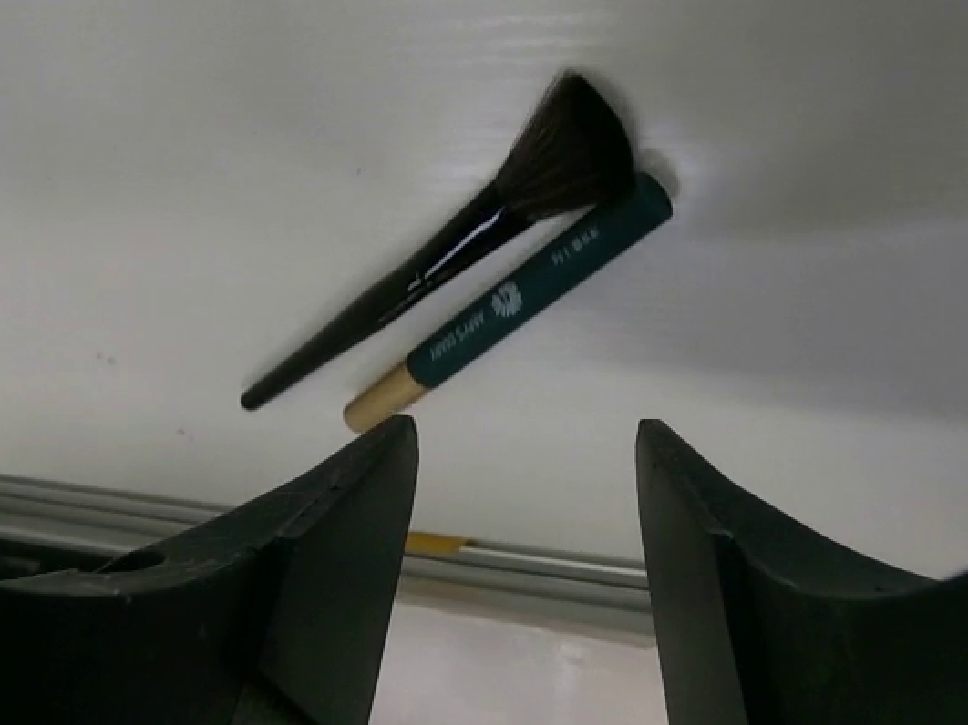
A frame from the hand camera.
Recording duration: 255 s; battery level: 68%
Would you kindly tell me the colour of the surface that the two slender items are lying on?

The surface is white.

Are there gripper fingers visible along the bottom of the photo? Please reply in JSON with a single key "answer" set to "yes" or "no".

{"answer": "yes"}

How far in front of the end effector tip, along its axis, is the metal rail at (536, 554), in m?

0.033

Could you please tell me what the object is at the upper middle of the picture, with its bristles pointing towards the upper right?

It is a makeup brush.

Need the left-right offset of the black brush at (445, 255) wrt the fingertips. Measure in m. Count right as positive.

-0.023

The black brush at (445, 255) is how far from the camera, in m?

0.188

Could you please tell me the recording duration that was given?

The recording duration is 255 s.

